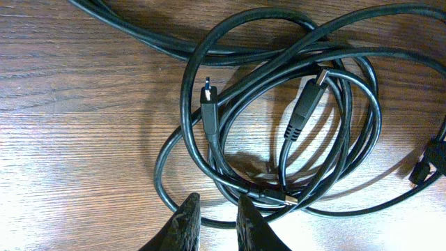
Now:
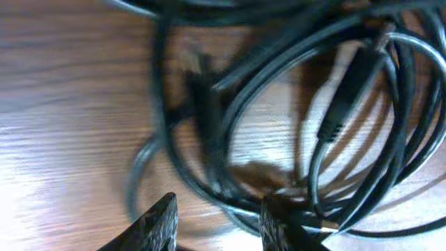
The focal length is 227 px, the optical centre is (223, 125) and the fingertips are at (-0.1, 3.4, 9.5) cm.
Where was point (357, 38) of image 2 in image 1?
[311, 74]
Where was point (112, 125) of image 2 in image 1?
[148, 122]
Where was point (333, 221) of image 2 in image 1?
[295, 197]
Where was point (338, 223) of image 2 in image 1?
[298, 199]
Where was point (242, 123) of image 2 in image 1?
[232, 125]
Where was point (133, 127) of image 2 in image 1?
[161, 124]
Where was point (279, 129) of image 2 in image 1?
[259, 130]
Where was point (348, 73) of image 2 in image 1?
[301, 97]
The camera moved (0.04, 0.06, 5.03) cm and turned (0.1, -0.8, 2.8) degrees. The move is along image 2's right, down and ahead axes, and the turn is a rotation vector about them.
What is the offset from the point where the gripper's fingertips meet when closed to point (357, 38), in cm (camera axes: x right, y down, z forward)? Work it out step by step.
Match in image 1: (311, 74)
Lens distortion: small
With the camera's turn undone = (311, 74) rotated by (-0.1, 0.8, -2.8) degrees = (312, 70)
Shift in x = 312 - 357 = -45 px
Pixels from centre = 312 - 223 = 89 px
Depth = (focal length · move right - pixels from centre · move ahead) / shift = (227 · 0.04 - 89 · 5.03) / (-45) = (9.08 - 447.67) / (-45) = -438.59 / (-45) = 9.7 cm
Right of the camera = (x - centre x) · depth / focal length = (357 - 223) · 9.7 / 227 = 5.7 cm
Down from the camera = (y - centre y) · depth / focal length = (38 - 125) · 9.7 / 227 = -3.7 cm
Offset = (right, down, depth) - fingertips = (5.7, -3.7, 9.7) - (-0.1, 3.4, 9.5) = (5.8, -7.1, 0.2) cm
Is that point where the fingertips would close? no
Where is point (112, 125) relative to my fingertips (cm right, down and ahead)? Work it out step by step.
Match in image 1: (148, 122)
Lens distortion: small
With the camera's turn undone = (148, 122) rotated by (-0.1, 0.8, -2.8) degrees = (151, 126)
Shift in x = 151 - 112 = 39 px
Pixels from centre = 151 - 223 = -72 px
Depth = (focal length · move right - pixels from centre · move ahead) / shift = (227 · 0.04 - (-72) · 5.03) / 39 = (9.08 - (-362.16)) / 39 = 371.24 / 39 = 9.5 cm
Right of the camera = (x - centre x) · depth / focal length = (112 - 223) · 9.5 / 227 = -4.6 cm
Down from the camera = (y - centre y) · depth / focal length = (125 - 125) · 9.5 / 227 = 0.0 cm
Offset = (right, down, depth) - fingertips = (-4.6, 0.0, 9.5) - (-0.1, 3.4, 9.5) = (-4.5, -3.4, 0.0) cm
Is that point where the fingertips would close? no
